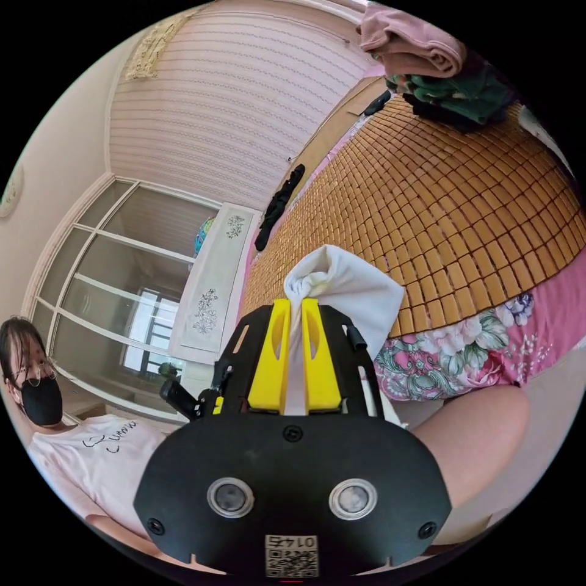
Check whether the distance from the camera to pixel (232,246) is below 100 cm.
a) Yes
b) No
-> b)
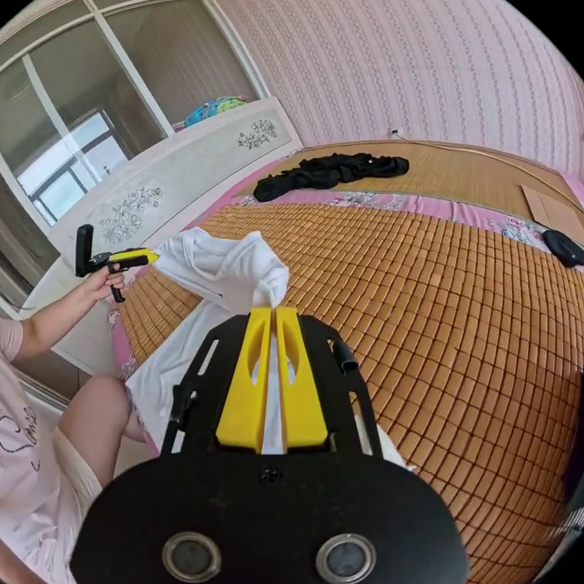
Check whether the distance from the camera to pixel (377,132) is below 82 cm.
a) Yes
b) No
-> b)
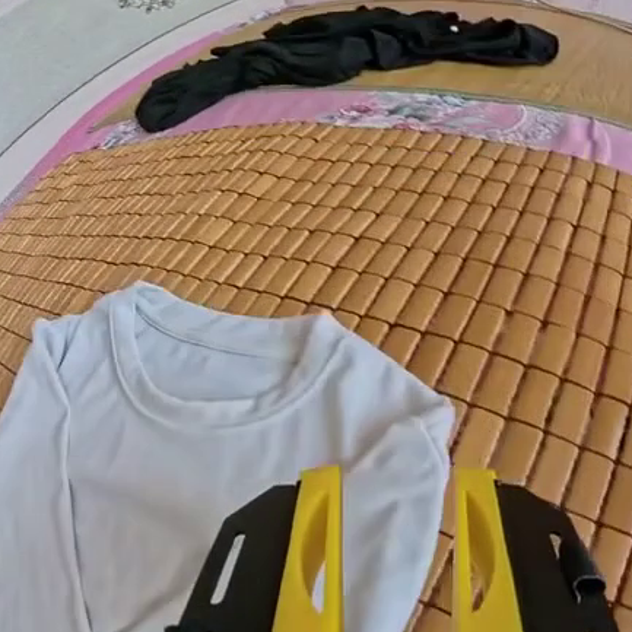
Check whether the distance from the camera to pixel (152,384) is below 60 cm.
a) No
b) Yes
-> b)
